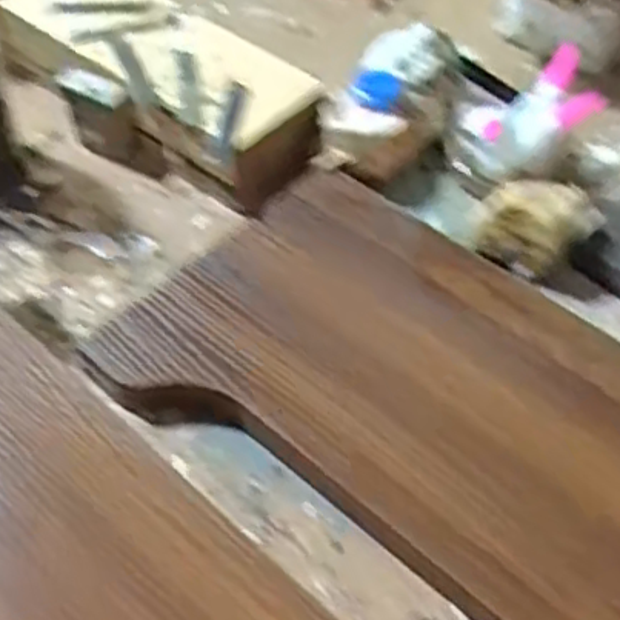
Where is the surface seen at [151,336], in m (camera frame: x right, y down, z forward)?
(-0.108, 0.018, 0.586)

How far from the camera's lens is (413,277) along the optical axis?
24.45 inches

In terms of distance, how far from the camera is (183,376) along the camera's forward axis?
1.890 ft

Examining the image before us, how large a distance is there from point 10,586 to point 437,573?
0.820 feet

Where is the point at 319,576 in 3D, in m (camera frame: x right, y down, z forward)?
(0.005, 0.159, 0.526)

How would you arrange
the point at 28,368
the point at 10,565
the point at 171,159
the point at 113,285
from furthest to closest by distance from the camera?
the point at 171,159, the point at 113,285, the point at 28,368, the point at 10,565

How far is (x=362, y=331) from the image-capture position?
0.594 meters

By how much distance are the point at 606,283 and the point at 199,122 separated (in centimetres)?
33.7

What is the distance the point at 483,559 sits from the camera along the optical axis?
528 mm

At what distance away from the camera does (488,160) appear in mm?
705

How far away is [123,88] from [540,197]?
33.7cm

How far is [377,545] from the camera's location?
0.540 metres

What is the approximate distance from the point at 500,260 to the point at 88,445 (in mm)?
362

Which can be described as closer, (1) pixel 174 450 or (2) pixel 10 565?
(2) pixel 10 565

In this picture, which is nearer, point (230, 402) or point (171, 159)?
point (230, 402)

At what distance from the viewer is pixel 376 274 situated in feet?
2.061

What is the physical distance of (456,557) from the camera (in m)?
0.530

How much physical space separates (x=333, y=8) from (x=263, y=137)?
290 mm

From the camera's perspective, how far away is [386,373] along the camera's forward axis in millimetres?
576

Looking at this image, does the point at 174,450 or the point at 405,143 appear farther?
the point at 405,143

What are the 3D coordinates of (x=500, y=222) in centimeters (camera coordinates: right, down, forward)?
(14.1, -6.5, 66.1)

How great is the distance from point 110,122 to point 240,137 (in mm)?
121

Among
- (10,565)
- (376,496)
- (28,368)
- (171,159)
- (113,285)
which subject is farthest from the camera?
(171,159)
